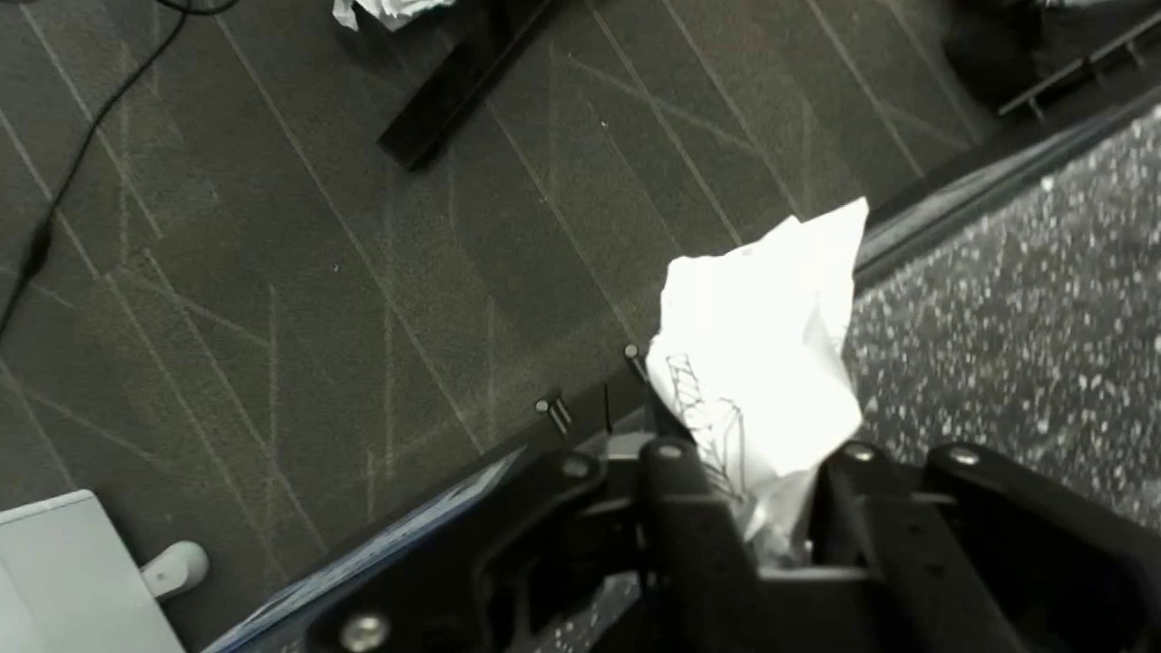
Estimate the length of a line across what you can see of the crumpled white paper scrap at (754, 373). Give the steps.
Real span: about 4.1 cm
Edges: (646, 370), (848, 376)
Apparent span = sqrt((848 - 646)^2 + (376 - 370)^2) = 202 px
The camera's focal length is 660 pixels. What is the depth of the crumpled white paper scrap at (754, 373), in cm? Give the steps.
Distance from the camera = focal length * real span / apparent span = 660 * 4.1 / 202 = 13.4 cm
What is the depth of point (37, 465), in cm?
112.1
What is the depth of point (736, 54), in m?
1.100
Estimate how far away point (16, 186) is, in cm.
112.9
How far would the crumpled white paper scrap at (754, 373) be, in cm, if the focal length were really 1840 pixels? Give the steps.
Distance from the camera = focal length * real span / apparent span = 1840 * 4.1 / 202 = 37.3 cm
